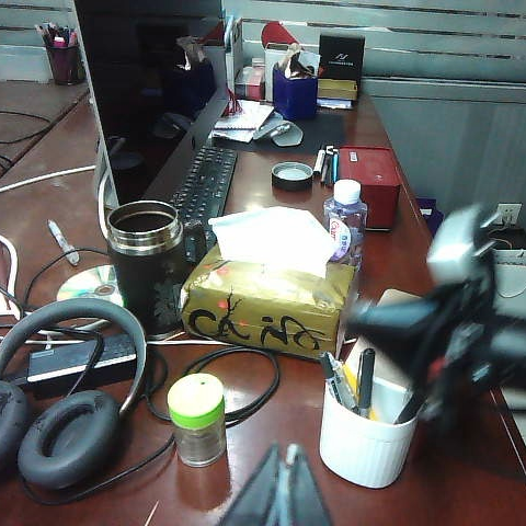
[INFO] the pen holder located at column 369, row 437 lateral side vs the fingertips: right
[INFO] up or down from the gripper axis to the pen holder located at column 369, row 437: down
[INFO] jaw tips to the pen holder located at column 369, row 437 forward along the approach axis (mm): 245
